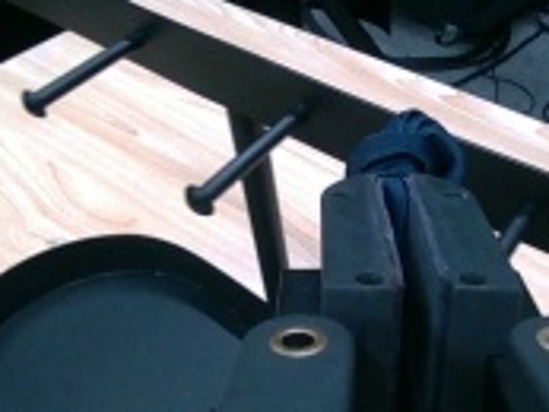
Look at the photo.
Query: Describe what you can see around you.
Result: A black bar with pegs sticking out of it runs diagonally above a light wood surface, with a dark post below it. My dark jaws are in front, with a bunched-up dark blue item between them, and a dark rounded shape with a raised rim is at the lower left. Some dark cables lie on the floor at the upper right.
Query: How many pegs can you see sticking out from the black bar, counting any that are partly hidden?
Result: There are three pegs, one of them mostly hidden at the right.
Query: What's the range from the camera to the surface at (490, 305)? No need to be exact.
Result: 8cm
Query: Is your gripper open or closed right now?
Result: Closed on something dark blue.
